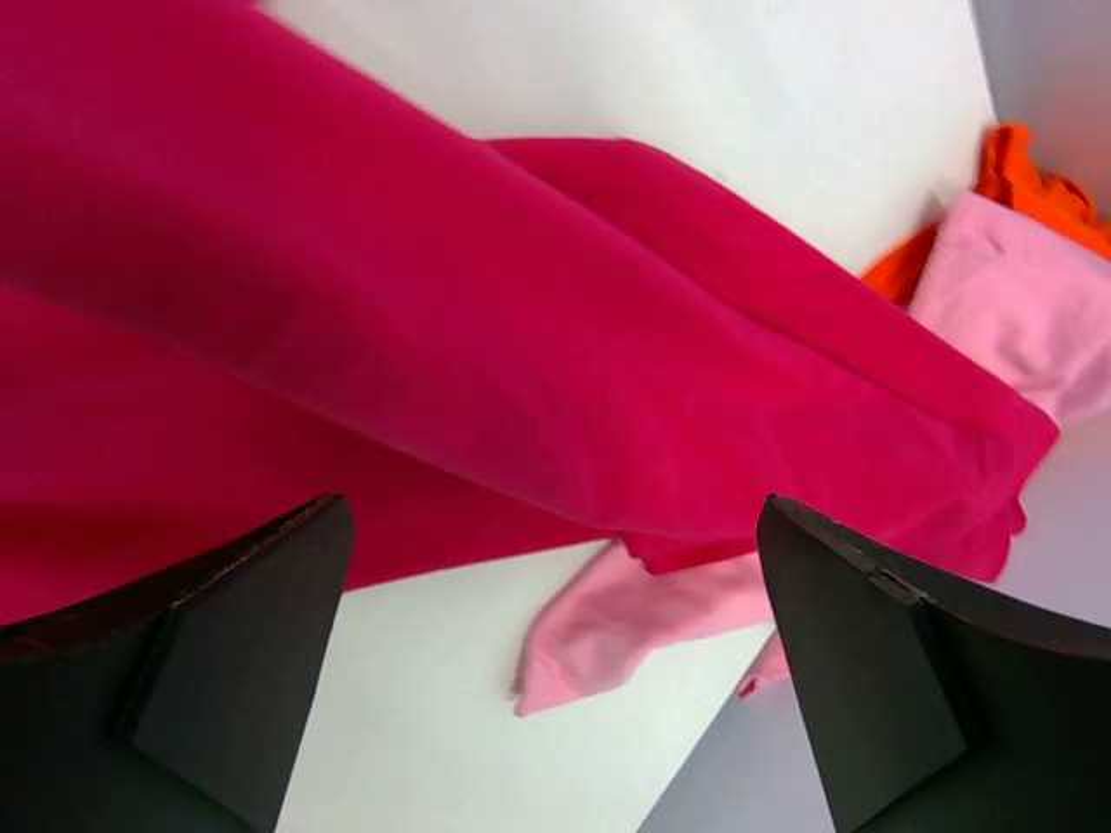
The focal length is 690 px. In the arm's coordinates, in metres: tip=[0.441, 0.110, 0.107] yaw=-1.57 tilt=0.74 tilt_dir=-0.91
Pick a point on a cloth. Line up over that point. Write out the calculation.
Cloth: at (283, 290)
Spot straight below the gripper: (407, 399)
Offset right in the image ~ -0.028 m
Offset up in the image ~ 0.036 m
Image right, in the arm's axes = (cos(yaw), sin(yaw)) = (cos(-1.57), sin(-1.57)) = (0.001, -1.000)
Image up, in the arm's axes = (-sin(yaw), cos(yaw)) = (1.000, 0.001)
Move = offset right * image right + offset up * image up = -0.028 * (0.001, -1.000) + 0.036 * (1.000, 0.001) = (0.036, 0.028) m
Target = tip + move = (0.441, 0.110) + (0.036, 0.028) = (0.477, 0.138) m
Distance to move = sqrt(0.036**2 + 0.028**2) = 0.046 m
Lined up already (within 0.02 m)? 0.046 >= 0.02, so no
